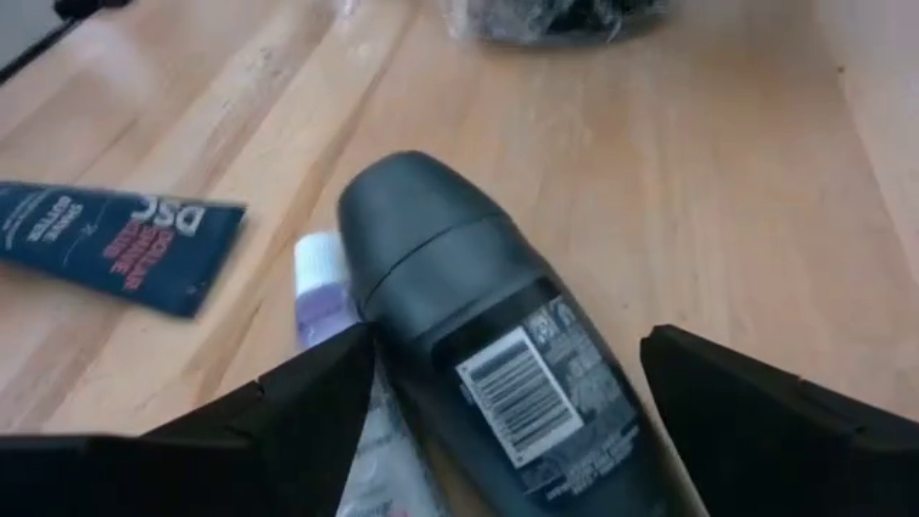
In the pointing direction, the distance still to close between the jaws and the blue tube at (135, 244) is 5.9 cm.
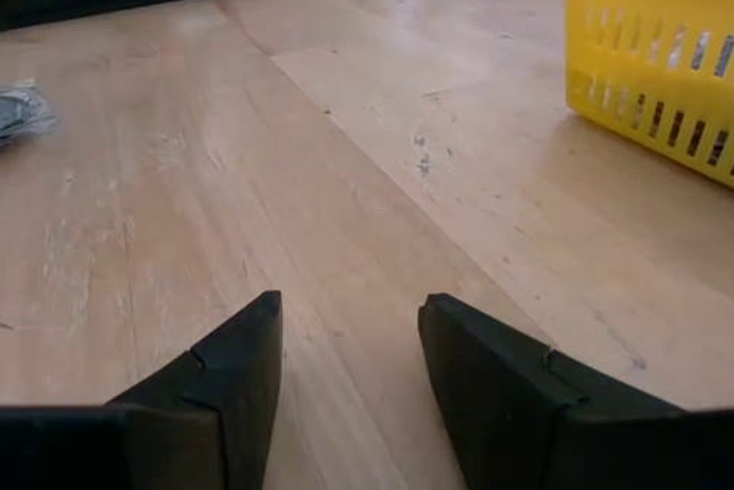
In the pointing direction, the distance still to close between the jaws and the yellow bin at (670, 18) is 5.8 cm.
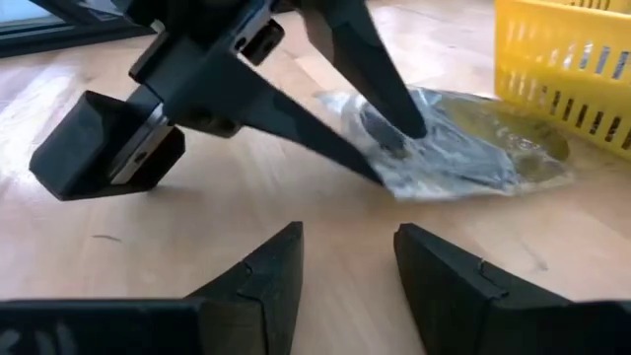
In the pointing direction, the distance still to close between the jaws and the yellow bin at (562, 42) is 5.9 cm.
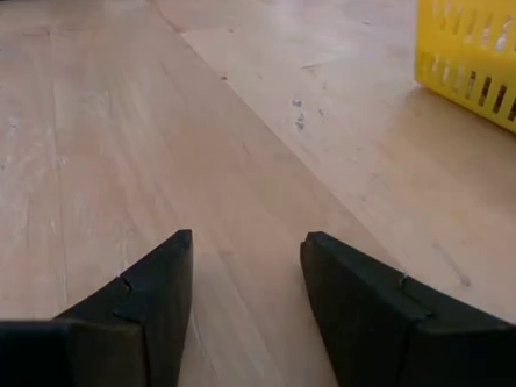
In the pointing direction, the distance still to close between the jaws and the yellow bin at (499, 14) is 5.7 cm.
